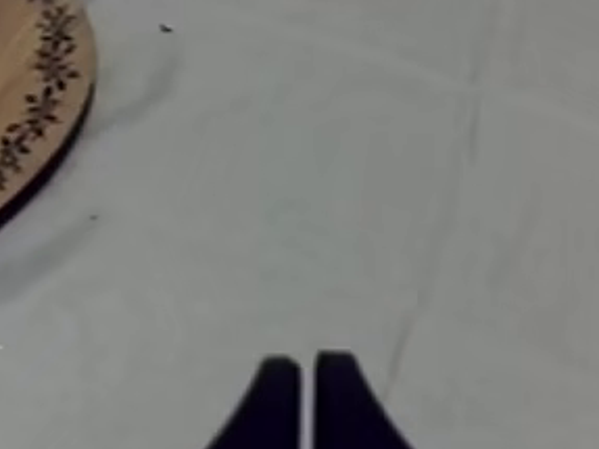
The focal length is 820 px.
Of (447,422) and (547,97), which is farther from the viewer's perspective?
(547,97)

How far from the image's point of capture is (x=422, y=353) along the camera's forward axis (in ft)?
1.045

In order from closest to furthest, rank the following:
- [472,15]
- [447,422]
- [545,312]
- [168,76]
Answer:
[447,422] → [545,312] → [168,76] → [472,15]

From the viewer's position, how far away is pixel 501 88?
0.447m

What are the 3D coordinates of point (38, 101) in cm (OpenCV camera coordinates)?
(-12.1, -5.6, 35.8)

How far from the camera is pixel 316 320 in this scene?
0.320m

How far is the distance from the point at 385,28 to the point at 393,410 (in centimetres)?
25.1

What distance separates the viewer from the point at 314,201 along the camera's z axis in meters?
0.363

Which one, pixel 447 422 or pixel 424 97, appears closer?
pixel 447 422

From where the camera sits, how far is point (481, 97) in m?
0.437

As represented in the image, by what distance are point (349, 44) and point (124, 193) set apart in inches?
6.70

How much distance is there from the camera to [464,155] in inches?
15.75

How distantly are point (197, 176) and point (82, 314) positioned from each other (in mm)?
89

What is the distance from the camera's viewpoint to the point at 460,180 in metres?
0.388

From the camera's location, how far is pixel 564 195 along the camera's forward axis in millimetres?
396

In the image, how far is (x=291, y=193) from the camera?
1.189 ft

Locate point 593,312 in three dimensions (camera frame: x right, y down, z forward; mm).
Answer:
(132, 40, 348)

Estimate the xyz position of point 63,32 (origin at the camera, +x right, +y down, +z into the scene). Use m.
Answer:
(-0.121, -0.097, 0.395)

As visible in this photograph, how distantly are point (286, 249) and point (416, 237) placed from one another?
2.34 inches

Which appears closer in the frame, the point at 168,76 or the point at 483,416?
the point at 483,416

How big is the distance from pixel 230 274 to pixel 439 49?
211 mm

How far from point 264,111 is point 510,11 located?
0.682 ft

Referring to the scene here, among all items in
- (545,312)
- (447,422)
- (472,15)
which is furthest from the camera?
(472,15)
